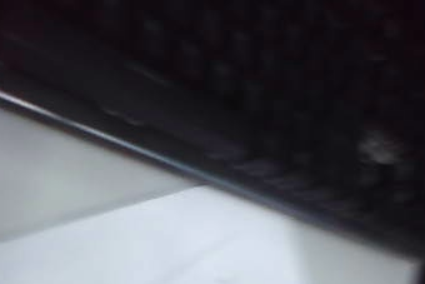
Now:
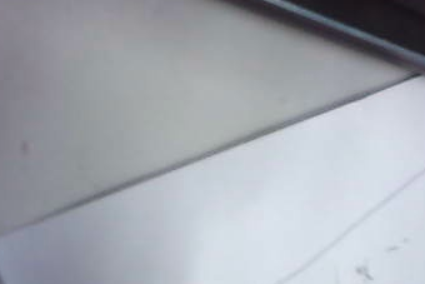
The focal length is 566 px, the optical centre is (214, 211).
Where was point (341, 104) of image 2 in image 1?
[144, 200]
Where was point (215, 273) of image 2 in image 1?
out of view
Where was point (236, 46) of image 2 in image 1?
[67, 158]
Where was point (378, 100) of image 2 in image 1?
[170, 199]
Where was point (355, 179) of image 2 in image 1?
[157, 251]
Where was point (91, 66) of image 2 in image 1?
out of view
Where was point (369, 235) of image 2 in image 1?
out of view
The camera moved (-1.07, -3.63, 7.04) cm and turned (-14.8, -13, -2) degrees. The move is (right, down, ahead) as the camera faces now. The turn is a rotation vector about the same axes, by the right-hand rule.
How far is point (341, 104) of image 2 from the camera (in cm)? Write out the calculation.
Match in image 1: (144, 200)
Lens distortion: small
Corrected for the turn = (144, 200) rotated by (14.8, 13, 2) degrees = (277, 49)
Parallax in x = 277 - 341 = -64 px
Pixels from centre = 277 - 214 = 63 px
Depth = (focal length * move right - pixels from centre * move ahead) / parallax = (566 * (-1.07) - 63 * 7.04) / (-64) = (-605.62 - 443.52) / (-64) = -1049.14 / (-64) = 16.4 cm
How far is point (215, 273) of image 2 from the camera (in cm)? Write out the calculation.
Match in image 1: out of view, so can't triangulate
Estimated depth: about 14.2 cm
